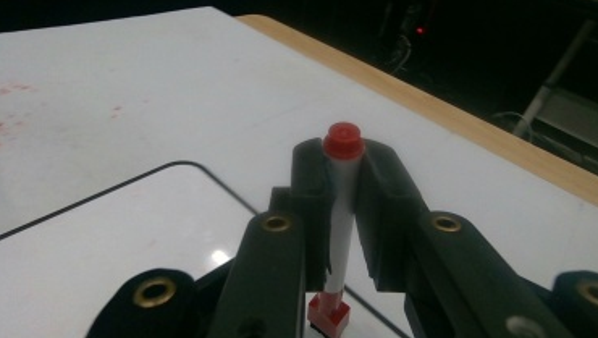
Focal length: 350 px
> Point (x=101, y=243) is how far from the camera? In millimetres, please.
193 mm
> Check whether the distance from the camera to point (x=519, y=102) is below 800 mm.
no
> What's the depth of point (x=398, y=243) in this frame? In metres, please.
0.077 m
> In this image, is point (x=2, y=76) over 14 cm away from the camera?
yes
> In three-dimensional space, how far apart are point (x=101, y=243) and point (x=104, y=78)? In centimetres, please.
19.5 cm
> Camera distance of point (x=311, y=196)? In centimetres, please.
7.7 cm
